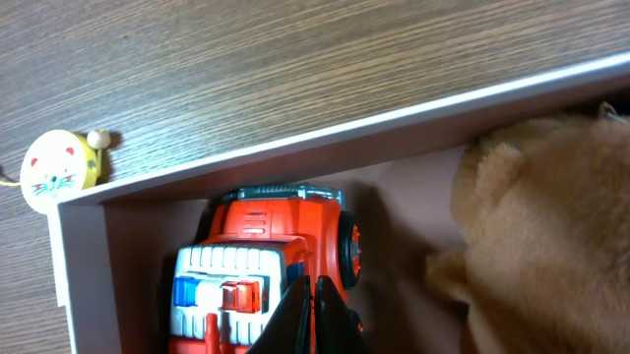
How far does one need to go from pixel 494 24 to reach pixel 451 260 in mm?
116

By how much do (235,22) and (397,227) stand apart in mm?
143

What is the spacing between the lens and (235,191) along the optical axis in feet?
0.422

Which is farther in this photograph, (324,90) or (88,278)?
(324,90)

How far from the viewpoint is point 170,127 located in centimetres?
18.3

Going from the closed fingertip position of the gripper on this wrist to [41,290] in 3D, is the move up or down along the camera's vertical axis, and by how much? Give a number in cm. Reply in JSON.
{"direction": "down", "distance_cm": 3.5}

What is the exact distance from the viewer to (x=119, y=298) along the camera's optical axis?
0.101 metres

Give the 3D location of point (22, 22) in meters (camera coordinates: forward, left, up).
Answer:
(0.207, 0.192, 0.102)

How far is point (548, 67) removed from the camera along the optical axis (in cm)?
14.9

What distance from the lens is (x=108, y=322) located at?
97 mm

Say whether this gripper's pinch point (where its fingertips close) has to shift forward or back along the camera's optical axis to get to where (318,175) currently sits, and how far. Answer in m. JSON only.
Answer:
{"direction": "forward", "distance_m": 0.056}

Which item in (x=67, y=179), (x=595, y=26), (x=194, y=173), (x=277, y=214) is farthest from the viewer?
(x=67, y=179)

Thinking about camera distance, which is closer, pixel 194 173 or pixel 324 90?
pixel 194 173

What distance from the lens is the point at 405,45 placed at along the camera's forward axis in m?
0.162

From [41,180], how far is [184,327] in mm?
153

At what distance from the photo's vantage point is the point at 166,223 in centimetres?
12.4

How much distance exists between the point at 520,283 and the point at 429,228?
0.191ft

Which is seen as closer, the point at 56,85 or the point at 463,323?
the point at 463,323

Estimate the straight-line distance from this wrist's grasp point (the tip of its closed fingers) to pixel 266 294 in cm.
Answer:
1.4

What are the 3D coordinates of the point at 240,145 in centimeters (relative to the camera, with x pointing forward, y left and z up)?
(17.5, 4.1, 1.8)

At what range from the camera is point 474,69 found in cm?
15.5

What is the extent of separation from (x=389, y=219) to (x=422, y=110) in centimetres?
9.2

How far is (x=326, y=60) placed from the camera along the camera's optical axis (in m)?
0.169

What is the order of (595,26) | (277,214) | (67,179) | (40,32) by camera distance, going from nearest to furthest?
(277,214) < (595,26) < (67,179) < (40,32)

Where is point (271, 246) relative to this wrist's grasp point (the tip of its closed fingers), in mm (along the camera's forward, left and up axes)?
(4, 13, 12)

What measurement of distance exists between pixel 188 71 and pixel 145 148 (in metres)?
0.052

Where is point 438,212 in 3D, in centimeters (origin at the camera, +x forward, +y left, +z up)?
(15.2, -5.8, -1.7)
